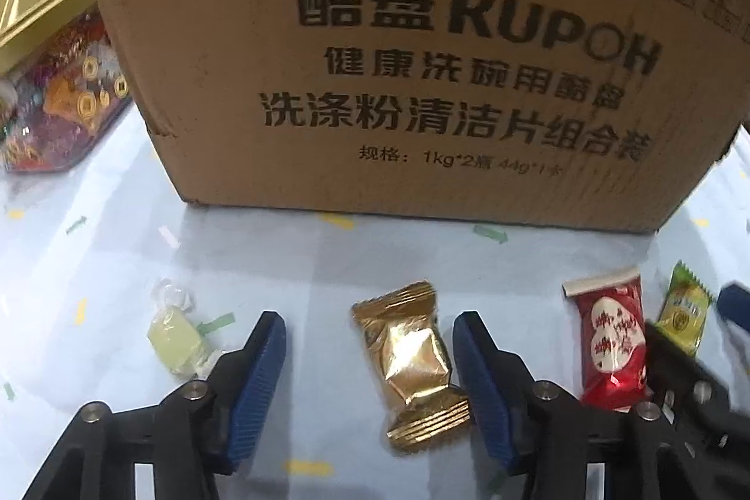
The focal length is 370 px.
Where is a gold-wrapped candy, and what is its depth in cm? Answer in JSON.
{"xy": [410, 358], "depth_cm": 10.2}
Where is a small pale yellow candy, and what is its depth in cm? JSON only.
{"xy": [180, 347], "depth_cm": 9.9}
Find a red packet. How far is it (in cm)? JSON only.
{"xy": [610, 301], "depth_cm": 10.4}
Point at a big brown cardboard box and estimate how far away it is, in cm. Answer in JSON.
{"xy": [507, 20], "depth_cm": 6.6}
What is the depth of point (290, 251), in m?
0.129
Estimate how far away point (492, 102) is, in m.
0.085
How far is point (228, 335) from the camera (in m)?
0.110
